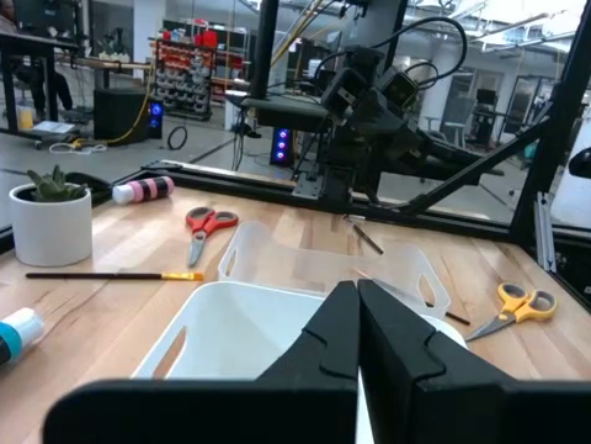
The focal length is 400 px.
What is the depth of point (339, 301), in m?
0.090
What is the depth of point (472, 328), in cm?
45.0
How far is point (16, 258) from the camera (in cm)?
43.3
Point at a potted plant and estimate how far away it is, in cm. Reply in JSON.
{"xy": [51, 202], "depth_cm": 40.8}
